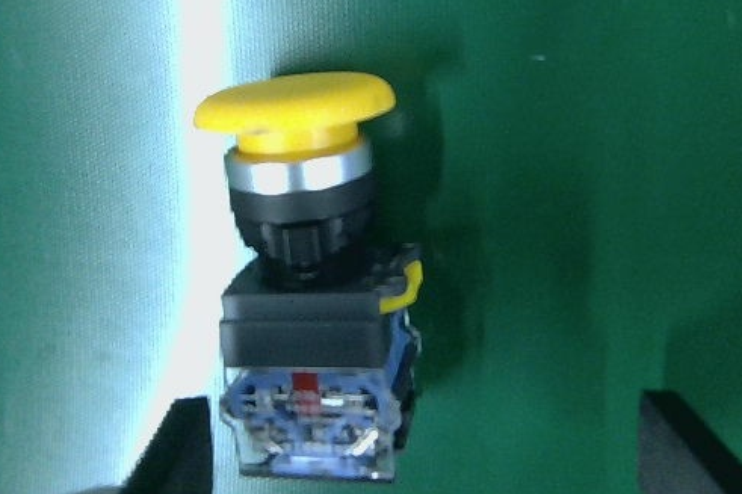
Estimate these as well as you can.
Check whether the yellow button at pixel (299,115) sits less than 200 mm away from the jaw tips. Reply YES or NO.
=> YES.
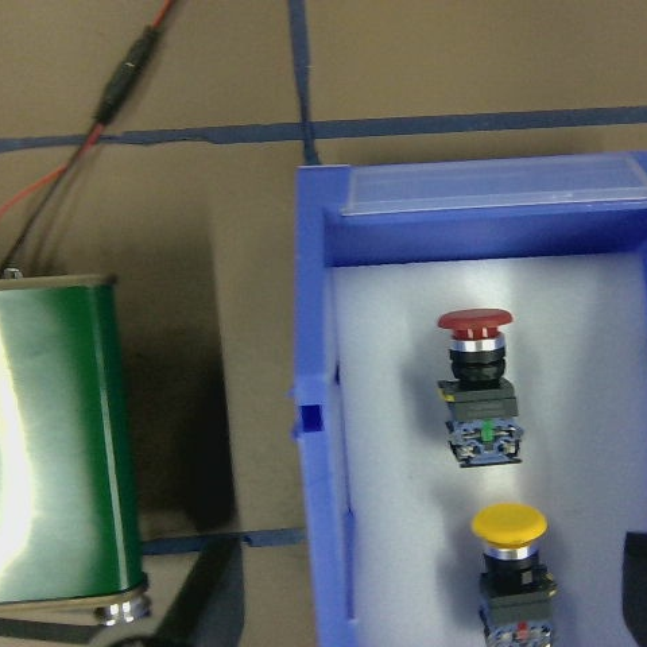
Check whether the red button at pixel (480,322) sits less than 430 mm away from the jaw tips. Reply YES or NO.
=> YES.
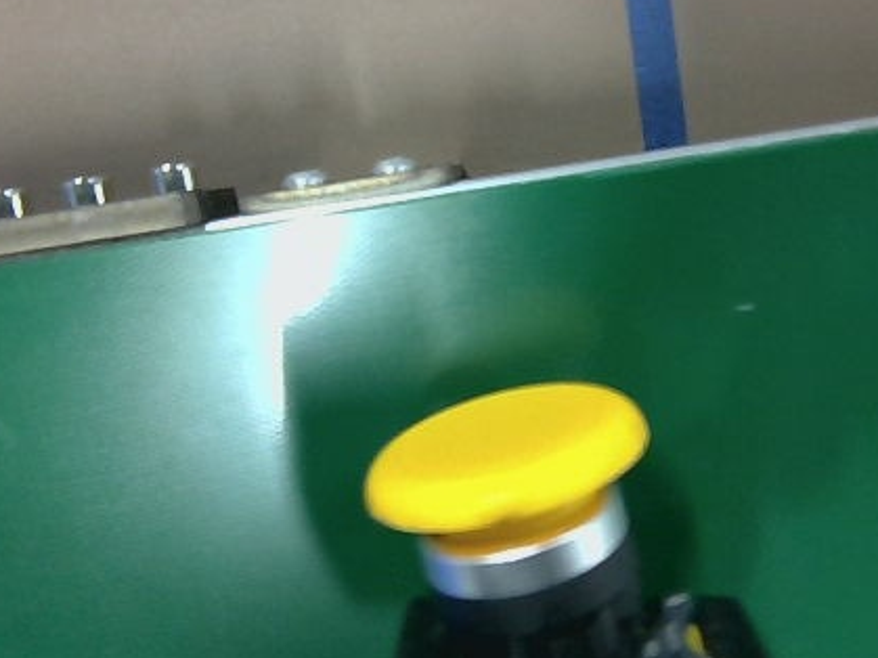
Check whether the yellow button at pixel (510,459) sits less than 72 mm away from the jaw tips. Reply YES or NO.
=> YES.
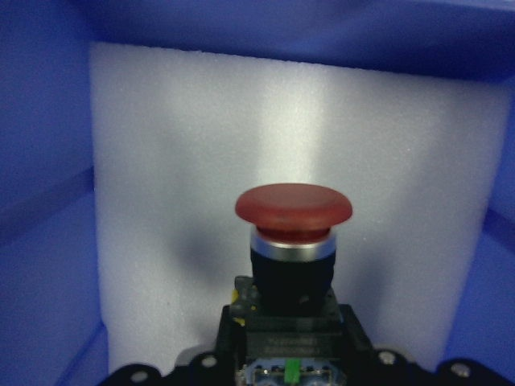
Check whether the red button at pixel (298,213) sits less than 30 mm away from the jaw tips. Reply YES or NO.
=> NO.
